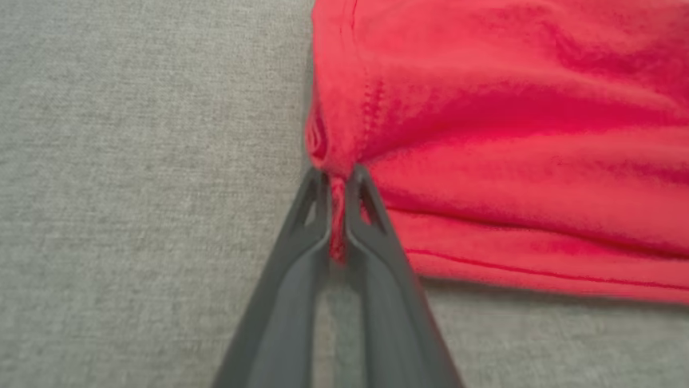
The extra depth of pixel (588, 25) over pixel (402, 106) is 48mm.
A straight line from pixel (38, 323) to pixel (402, 106) would be 111mm long.
The distance between the lens and pixel (271, 21) is 174mm.
Relative to the camera, pixel (550, 298) sits at a depth of 114mm.
Depth-wise, of pixel (89, 186) and pixel (38, 323), the nearer is pixel (38, 323).
In the real scene, pixel (89, 186) and pixel (550, 298) are separated by 135mm, point to point.
